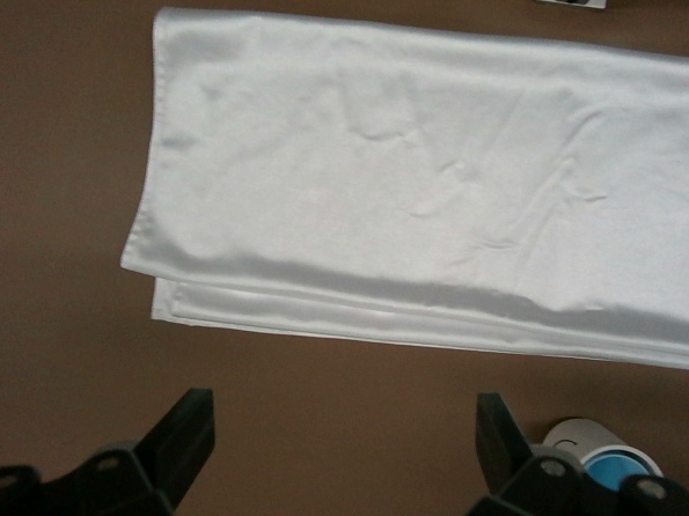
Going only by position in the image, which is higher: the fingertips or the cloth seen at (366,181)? the cloth seen at (366,181)
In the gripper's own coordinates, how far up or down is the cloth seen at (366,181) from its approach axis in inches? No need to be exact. 4 inches up
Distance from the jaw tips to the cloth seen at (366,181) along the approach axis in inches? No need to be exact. approx. 14 inches
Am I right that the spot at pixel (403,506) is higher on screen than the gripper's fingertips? no
